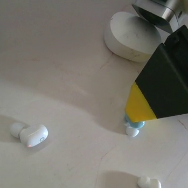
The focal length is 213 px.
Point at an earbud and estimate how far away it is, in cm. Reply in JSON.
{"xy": [128, 122], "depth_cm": 20.8}
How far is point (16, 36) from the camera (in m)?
0.186
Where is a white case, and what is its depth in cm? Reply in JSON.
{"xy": [131, 35], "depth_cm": 20.5}
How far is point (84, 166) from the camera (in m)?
0.186
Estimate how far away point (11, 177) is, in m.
0.162
